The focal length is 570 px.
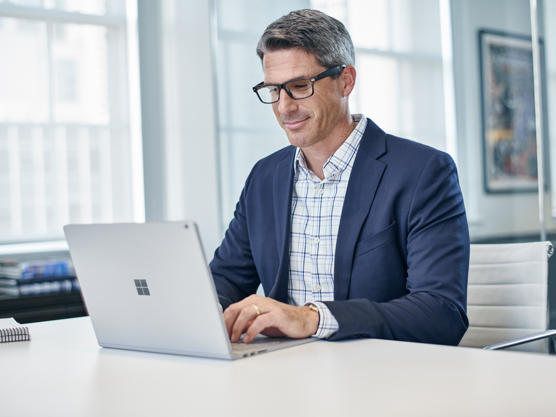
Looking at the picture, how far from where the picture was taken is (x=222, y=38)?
3768mm

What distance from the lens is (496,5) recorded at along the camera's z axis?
109 inches

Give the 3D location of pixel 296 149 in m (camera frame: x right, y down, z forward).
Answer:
(0.06, -0.18, 1.73)

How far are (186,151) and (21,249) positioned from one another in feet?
3.92

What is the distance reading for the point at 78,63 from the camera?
3.78 meters

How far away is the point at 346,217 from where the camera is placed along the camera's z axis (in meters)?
1.47

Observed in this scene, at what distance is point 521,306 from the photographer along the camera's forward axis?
162cm

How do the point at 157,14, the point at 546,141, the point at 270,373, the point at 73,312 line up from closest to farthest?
the point at 270,373 → the point at 546,141 → the point at 73,312 → the point at 157,14

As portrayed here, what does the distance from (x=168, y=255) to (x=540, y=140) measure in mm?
2189

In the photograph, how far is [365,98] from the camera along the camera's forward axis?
12.2 feet

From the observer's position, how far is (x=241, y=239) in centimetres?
176

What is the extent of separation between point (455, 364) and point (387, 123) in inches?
112

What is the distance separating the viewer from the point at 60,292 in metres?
3.24

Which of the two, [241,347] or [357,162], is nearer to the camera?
[241,347]

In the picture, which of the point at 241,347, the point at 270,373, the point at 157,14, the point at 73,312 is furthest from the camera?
the point at 157,14

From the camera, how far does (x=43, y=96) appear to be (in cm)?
366

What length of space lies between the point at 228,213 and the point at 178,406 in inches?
121

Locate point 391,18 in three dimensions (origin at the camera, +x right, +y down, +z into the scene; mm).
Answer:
(712, -1188, 3537)

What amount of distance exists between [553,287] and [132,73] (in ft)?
9.68

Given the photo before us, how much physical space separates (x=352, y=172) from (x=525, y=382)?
0.80m

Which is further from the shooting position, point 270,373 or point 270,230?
point 270,230

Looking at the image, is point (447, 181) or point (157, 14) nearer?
point (447, 181)

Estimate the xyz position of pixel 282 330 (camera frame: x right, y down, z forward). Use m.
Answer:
(0.01, 0.24, 1.12)
